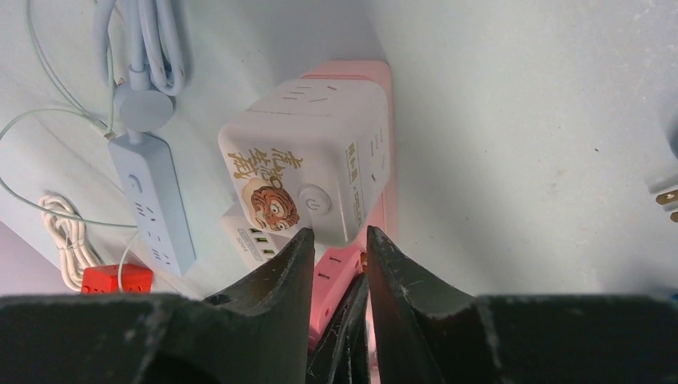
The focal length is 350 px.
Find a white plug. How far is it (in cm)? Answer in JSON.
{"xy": [305, 144], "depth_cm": 12.0}
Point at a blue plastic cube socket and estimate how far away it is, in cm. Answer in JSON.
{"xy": [142, 160], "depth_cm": 27.8}
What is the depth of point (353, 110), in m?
0.134
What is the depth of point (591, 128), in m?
0.159
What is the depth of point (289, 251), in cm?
11.0
